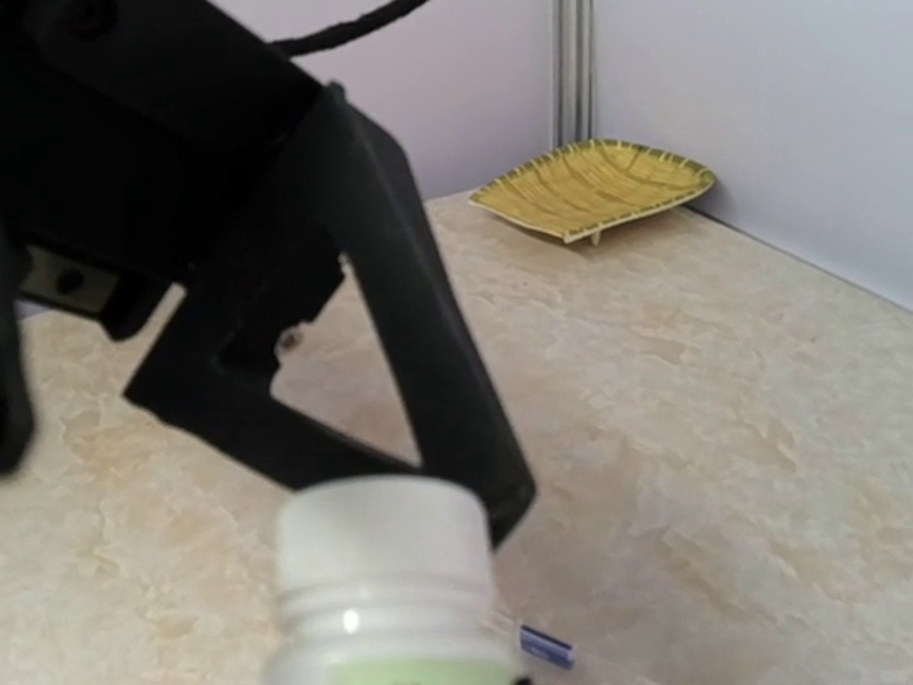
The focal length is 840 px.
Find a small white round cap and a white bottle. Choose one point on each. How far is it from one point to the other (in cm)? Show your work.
Small white round cap: at (363, 528), depth ~ 8.7 cm
White bottle: at (385, 560), depth ~ 8.4 cm
Offset across the image ~ 0.4 cm
Depth offset = 8.7 - 8.4 = 0.3 cm
Total distance = sqrt(offset across the image**2 + depth offset**2) = sqrt(0.4**2 + 0.3**2) = 0.5 cm
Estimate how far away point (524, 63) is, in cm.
89.1
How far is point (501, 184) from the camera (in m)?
0.775
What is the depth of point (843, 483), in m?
0.433
